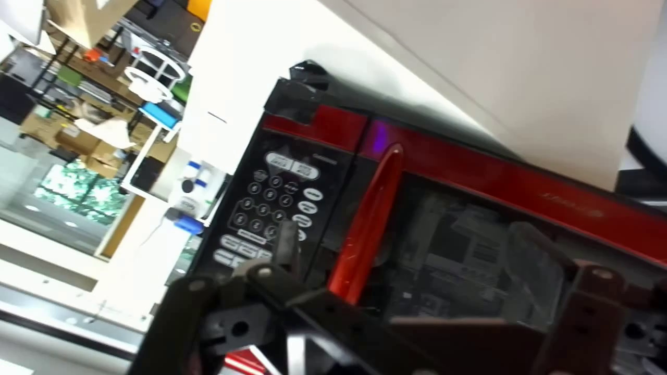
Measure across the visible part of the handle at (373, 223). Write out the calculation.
True size ≈ 2.7 cm
Opposite edges: (354, 215), (385, 228)
Size in the image = √((385 − 354)² + (228 − 215)²) = 34 px
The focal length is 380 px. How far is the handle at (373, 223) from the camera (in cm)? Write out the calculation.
Depth = focal length × true size ÷ size in the image = 380 × 2.7 ÷ 34 = 30.2 cm
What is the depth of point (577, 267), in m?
0.123
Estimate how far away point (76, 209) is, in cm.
425.7
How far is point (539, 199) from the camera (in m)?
0.332
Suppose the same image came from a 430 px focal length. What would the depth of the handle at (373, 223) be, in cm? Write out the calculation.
Depth = focal length × true size ÷ size in the image = 430 × 2.7 ÷ 34 = 34.1 cm
